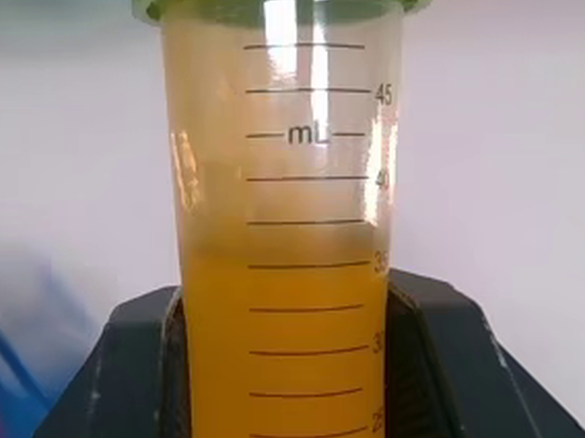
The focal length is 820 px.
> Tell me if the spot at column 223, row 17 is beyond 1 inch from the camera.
yes
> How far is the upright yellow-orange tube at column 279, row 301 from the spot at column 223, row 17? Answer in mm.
29 millimeters
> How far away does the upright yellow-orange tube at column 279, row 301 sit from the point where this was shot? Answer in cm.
8.5 centimeters
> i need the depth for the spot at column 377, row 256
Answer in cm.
9.0 centimeters
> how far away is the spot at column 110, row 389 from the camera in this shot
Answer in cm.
7.3 centimeters
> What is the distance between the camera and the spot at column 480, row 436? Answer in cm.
6.9 centimeters
